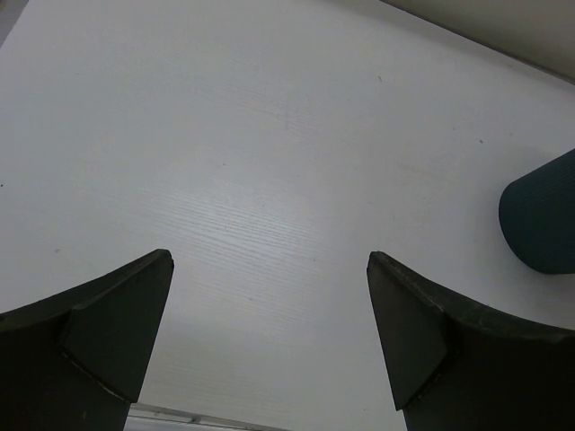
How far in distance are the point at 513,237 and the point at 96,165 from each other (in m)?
0.60

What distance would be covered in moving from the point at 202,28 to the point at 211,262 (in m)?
0.34

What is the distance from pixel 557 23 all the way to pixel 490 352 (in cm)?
81.7

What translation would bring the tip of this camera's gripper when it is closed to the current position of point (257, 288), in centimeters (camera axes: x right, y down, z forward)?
(-2.3, 6.8, 28.1)

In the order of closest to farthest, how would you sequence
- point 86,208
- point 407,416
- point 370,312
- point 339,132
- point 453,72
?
point 407,416, point 86,208, point 370,312, point 339,132, point 453,72

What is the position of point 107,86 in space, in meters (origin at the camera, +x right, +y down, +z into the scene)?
(-0.223, -0.170, 0.449)

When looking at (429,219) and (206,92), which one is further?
(429,219)

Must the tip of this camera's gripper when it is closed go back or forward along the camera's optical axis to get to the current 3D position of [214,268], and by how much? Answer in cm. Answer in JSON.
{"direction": "forward", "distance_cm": 27.4}

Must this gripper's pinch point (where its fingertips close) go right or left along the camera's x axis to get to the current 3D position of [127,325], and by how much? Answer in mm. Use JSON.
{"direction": "left", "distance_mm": 42}

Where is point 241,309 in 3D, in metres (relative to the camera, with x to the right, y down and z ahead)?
(-0.047, 0.107, 0.419)

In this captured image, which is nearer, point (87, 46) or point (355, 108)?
point (87, 46)

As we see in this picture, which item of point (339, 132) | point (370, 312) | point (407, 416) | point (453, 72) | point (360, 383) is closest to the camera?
point (407, 416)

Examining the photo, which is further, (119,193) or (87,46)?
(87,46)

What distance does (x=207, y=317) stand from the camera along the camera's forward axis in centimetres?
40.8

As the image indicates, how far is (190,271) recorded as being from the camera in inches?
16.38

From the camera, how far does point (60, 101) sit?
0.43 metres

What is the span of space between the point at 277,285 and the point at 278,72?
31.2cm

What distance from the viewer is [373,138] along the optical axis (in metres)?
0.53

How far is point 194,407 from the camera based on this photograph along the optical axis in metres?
0.38

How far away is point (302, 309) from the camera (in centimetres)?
43.8

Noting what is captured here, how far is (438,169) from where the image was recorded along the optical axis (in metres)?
0.55

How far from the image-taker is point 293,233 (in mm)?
461

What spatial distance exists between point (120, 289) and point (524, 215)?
0.59 meters

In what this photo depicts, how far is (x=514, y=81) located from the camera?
2.146 feet

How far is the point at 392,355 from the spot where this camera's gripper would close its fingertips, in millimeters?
60

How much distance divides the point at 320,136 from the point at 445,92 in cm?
25.9

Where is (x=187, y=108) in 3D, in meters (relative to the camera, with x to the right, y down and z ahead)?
(-0.125, -0.148, 0.469)
